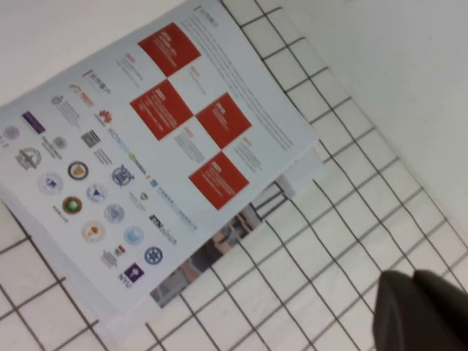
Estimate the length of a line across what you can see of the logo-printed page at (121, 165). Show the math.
Real size ≈ 28.8 cm
Edges: (43, 226), (259, 60)
Apparent size = √((259 - 43)² + (226 - 60)²) = 272 px
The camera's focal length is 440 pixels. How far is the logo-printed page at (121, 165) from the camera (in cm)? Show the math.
Distance from the camera = focal length × real size / apparent size = 440 × 28.8 / 272 = 46.6 cm
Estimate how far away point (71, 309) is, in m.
0.389
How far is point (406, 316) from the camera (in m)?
0.092
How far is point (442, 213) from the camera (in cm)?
54.6
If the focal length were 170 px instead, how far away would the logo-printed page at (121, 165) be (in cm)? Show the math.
Distance from the camera = focal length × real size / apparent size = 170 × 28.8 / 272 = 18.0 cm
